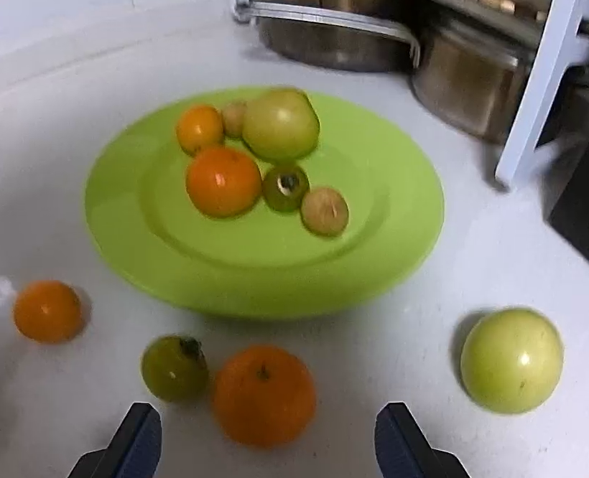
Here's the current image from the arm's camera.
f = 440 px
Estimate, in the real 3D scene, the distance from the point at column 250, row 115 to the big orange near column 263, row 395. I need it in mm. Somewhere around 186 millimetres.
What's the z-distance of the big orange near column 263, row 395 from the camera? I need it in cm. 15.1 centimetres, roughly.
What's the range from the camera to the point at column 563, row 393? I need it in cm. Approximately 19.1 centimetres.
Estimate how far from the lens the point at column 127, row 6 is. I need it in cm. Around 44.0 centimetres.
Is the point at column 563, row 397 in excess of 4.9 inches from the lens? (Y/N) Y
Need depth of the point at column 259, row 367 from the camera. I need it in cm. That's 15.6 centimetres.
